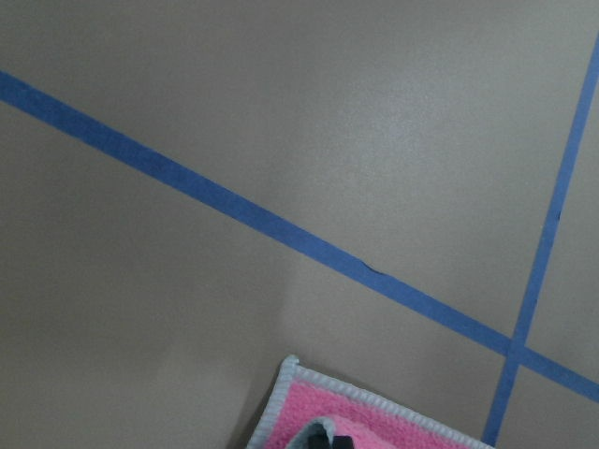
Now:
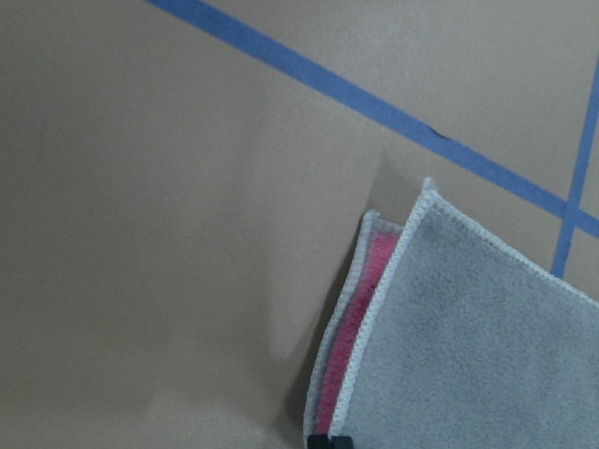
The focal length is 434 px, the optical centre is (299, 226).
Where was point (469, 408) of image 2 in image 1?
out of view
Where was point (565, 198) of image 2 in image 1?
[510, 335]
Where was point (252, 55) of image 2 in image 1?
[188, 194]
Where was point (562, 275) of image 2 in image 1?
[500, 416]
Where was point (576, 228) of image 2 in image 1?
[520, 366]
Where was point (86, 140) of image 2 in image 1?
[17, 269]
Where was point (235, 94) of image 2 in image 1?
[167, 228]
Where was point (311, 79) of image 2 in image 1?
[245, 215]
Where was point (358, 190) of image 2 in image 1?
[283, 322]
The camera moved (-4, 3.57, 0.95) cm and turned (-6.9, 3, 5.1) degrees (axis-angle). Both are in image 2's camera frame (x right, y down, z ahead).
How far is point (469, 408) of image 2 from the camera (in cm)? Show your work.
In image 1: out of view, so can't triangulate
Estimated depth ≈ 20.0 cm
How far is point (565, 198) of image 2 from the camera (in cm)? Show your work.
In image 1: (510, 335)
Lens distortion: small
With the camera's turn undone = (510, 335) rotated by (6.9, -3, -5.1) degrees = (485, 262)
Parallax in x = 485 - 565 = -80 px
Pixels from centre = 485 - 299 = 186 px
Depth = (focal length · move right - pixels from centre · move ahead) / parallax = (434 · (-4) - 186 · 0.95) / (-80) = (-1736 - 176.7) / (-80) = -1912.7 / (-80) = 23.9 cm
